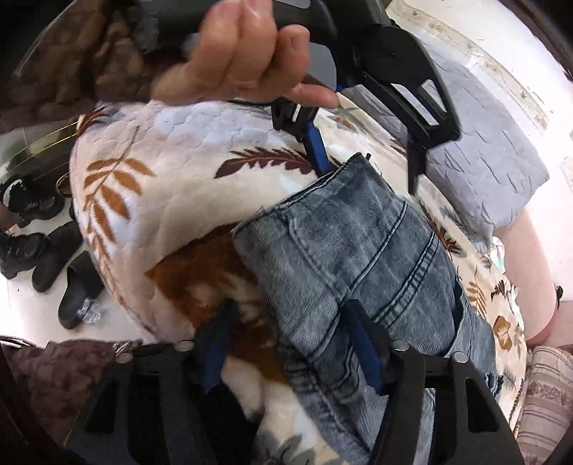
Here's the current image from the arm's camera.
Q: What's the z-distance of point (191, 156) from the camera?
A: It's 15.5 centimetres away.
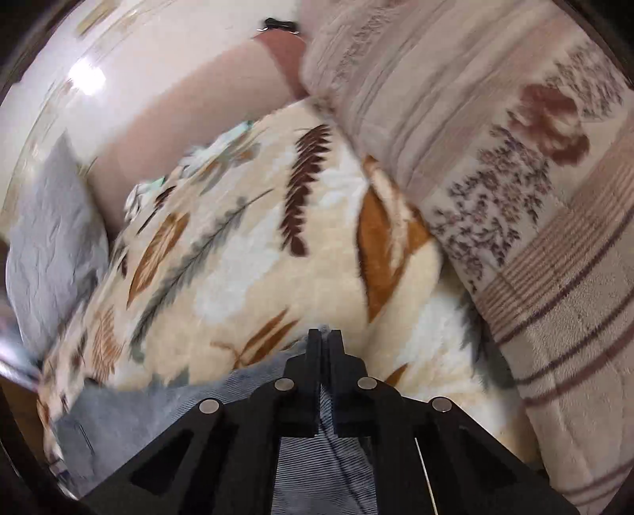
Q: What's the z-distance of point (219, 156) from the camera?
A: It's 39.7 centimetres away.
